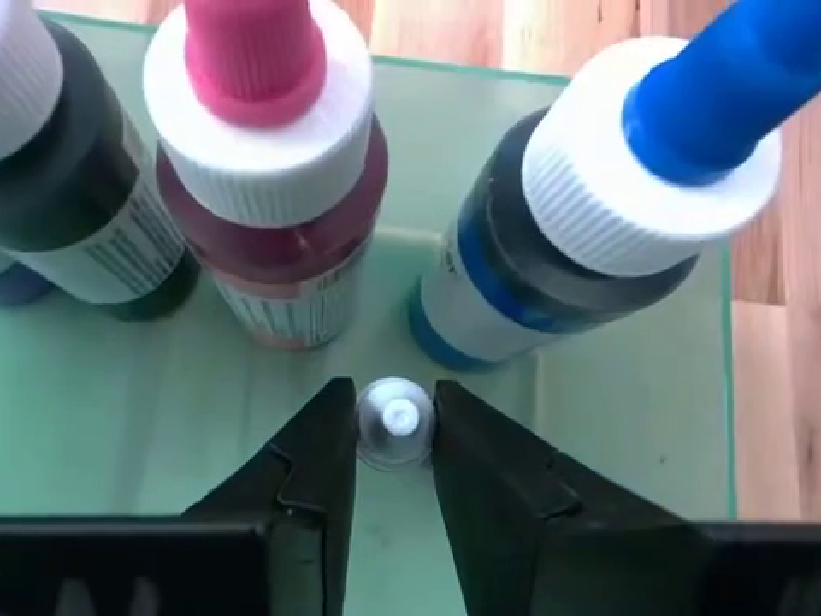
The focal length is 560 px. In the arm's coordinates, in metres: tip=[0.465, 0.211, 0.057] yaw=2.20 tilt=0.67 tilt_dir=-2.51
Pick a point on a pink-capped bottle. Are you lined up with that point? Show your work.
Pink-capped bottle: pixel (272, 168)
Where the gripper would land if lowered straight down: (404, 409)
Offset right in the picture ≈ -0.019 m
Offset up in the picture ≈ 0.018 m
Picture right, in the arm's axes = (cos(yaw), sin(yaw)) = (cos(2.20), sin(2.20)) = (-0.589, 0.808)
Picture up, in the arm's axes = (-sin(yaw), cos(yaw)) = (-0.808, -0.589)
Move = offset right × picture right + offset up × picture up = -0.019 × (-0.589, 0.808) + 0.018 × (-0.808, -0.589) = (-0.003, -0.026) m
Target = tip + move = (0.465, 0.211) + (-0.003, -0.026) = (0.462, 0.185) m
Length of the move = √((-0.003)² + (-0.026)²) = 0.026 m
Lined up (within 0.02 m)? 0.026 ≥ 0.02, so no
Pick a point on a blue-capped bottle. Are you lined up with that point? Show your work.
Blue-capped bottle: pixel (597, 195)
Where the gripper would land if lowered straight down: (404, 409)
Offset right in the picture ≈ 0.018 m
Offset up in the picture ≈ 0.016 m
Picture right, in the arm's axes = (cos(yaw), sin(yaw)) = (cos(2.20), sin(2.20)) = (-0.589, 0.808)
Picture up, in the arm's axes = (-sin(yaw), cos(yaw)) = (-0.808, -0.589)
Move = offset right × picture right + offset up × picture up = 0.018 × (-0.589, 0.808) + 0.016 × (-0.808, -0.589) = (-0.024, 0.005) m
Target = tip + move = (0.465, 0.211) + (-0.024, 0.005) = (0.441, 0.216) m
Length of the move = √((-0.024)² + 0.005²) = 0.025 m
Lined up (within 0.02 m)? 0.025 ≥ 0.02, so no
